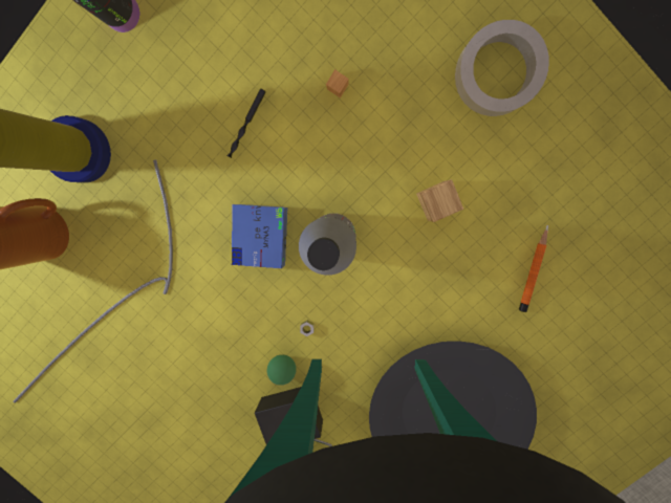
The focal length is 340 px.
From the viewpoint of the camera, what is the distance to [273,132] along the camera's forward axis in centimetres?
47.2

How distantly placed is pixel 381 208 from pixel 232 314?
273 millimetres

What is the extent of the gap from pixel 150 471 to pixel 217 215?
44.4cm

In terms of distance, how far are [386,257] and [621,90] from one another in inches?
14.57

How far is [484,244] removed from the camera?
481 mm

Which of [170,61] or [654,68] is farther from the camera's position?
[654,68]

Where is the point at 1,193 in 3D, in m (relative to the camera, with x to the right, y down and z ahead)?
(-0.494, -0.086, 0.506)

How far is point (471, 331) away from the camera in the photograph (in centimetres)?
50.1

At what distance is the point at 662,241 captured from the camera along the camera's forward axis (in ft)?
1.535

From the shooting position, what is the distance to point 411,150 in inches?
18.36

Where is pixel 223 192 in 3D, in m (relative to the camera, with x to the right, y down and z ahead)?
(-0.160, -0.085, 0.488)

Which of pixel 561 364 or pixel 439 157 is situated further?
pixel 561 364

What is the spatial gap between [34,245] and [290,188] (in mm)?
350

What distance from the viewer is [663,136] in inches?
17.61

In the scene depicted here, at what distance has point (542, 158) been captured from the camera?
459mm

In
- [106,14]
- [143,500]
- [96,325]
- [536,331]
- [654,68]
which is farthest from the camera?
[654,68]

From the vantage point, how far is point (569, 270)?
1.576ft
